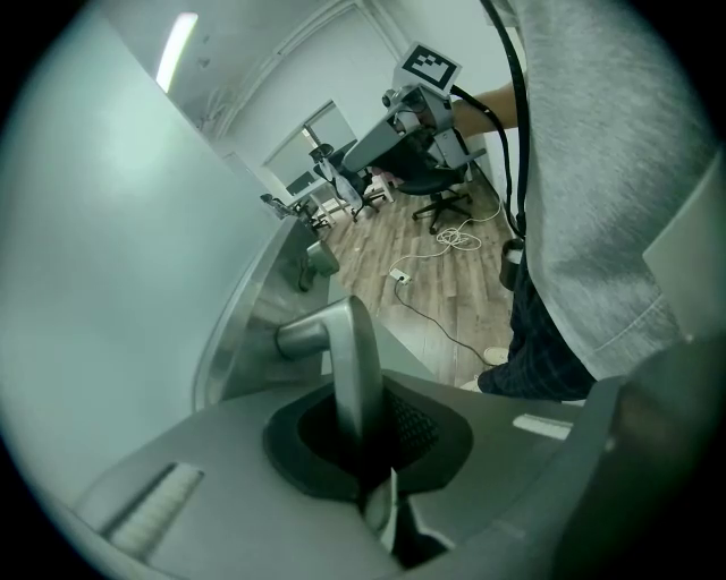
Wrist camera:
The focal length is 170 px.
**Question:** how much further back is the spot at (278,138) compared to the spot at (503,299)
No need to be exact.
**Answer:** 1.5m

